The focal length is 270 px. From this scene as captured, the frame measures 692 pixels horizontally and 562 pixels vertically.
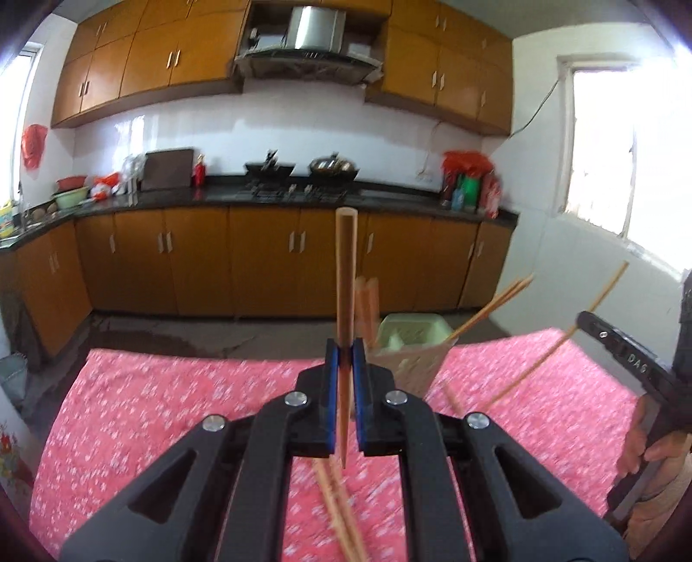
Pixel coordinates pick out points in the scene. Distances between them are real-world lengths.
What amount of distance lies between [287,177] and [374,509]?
58.86 inches

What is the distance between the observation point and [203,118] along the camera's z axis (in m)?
1.338

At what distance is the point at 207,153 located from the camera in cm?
144.5

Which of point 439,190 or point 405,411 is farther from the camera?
point 439,190

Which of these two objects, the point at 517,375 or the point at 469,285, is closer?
the point at 517,375

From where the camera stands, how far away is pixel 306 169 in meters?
1.649

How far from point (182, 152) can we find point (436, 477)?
1922 millimetres

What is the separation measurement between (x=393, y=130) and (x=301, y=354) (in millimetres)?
1595

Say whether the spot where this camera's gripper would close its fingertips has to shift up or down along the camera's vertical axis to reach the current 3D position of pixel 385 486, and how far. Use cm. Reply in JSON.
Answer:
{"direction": "down", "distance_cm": 20.2}

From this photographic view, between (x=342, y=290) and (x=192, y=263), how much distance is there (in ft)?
4.559

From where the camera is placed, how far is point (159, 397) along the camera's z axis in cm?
29.3

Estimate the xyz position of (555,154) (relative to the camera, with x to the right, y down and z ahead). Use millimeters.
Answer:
(1347, -814, 1139)

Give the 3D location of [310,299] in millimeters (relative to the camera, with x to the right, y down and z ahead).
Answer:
(-192, 96, 1484)

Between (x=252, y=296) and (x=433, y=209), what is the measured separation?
1.164 meters

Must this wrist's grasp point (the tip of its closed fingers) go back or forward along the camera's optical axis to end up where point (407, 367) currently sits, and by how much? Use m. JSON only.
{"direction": "forward", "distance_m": 0.173}

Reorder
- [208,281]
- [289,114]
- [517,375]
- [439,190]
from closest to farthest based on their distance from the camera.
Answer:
[517,375]
[208,281]
[289,114]
[439,190]

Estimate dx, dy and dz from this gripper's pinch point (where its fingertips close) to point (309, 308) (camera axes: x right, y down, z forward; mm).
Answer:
(-202, 112, 1375)

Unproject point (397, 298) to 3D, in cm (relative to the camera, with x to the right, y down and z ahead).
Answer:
(32.4, 9.7, 161.2)

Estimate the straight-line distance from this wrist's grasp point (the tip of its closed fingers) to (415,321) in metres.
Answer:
0.230

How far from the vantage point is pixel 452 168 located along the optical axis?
172.6 centimetres

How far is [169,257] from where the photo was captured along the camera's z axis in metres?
1.183

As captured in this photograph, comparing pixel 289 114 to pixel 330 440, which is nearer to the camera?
pixel 330 440

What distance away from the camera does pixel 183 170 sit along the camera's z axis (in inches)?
54.96

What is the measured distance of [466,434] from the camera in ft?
0.194

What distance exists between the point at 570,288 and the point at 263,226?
1.772 m

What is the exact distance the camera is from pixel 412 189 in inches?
73.23

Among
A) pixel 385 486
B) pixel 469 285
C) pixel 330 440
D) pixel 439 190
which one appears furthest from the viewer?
pixel 439 190
